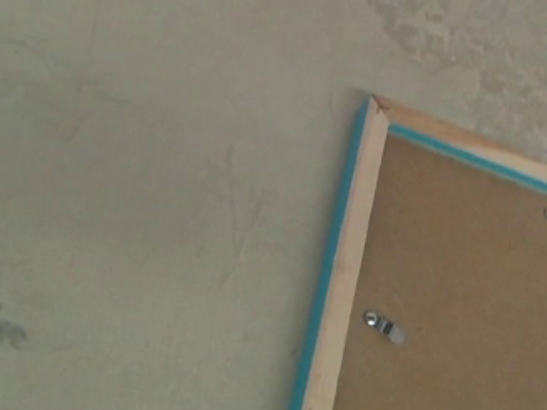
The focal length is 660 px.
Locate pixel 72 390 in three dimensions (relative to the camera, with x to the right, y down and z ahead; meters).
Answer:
(-0.088, 0.081, 0.299)

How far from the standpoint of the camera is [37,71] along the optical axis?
35.3 cm

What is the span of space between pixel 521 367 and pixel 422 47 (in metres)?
0.21

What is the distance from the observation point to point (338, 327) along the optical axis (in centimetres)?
32.5

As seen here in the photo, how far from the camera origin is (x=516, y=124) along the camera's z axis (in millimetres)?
433

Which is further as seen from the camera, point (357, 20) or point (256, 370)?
point (357, 20)

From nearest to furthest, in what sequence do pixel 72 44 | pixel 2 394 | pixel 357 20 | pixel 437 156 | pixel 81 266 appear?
pixel 2 394 → pixel 81 266 → pixel 72 44 → pixel 437 156 → pixel 357 20

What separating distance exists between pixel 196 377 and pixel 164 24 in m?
0.20

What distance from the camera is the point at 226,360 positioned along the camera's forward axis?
322 millimetres

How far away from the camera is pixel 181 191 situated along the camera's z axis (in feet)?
1.14

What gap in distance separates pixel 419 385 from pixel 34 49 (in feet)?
0.89

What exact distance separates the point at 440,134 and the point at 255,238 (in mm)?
134

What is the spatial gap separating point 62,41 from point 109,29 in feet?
0.09

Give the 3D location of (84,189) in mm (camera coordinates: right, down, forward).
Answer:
(-96, -8, 335)

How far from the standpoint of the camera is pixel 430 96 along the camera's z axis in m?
0.42

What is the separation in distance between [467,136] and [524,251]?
3.01 inches

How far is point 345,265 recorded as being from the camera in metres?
0.34

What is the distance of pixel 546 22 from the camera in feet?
1.59

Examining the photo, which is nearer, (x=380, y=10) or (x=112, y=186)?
(x=112, y=186)

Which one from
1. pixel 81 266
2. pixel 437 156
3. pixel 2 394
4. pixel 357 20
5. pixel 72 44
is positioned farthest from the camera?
pixel 357 20

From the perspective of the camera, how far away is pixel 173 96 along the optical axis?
370mm

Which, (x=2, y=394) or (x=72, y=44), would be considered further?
(x=72, y=44)

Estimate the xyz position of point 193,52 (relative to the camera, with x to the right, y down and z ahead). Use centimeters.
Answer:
(-4.8, -9.1, 38.4)
